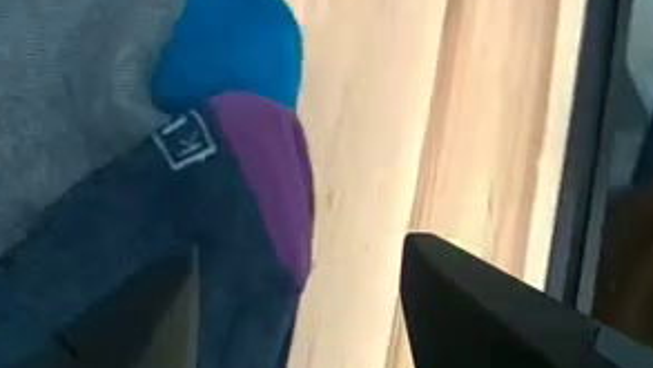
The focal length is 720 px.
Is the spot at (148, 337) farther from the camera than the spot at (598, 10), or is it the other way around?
The spot at (598, 10).

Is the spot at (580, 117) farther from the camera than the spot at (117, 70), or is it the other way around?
The spot at (580, 117).

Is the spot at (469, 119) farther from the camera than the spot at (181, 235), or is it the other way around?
The spot at (469, 119).

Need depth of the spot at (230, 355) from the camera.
0.164 m.

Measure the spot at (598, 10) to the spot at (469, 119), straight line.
0.065 m.

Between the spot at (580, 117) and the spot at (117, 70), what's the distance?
0.155 m.

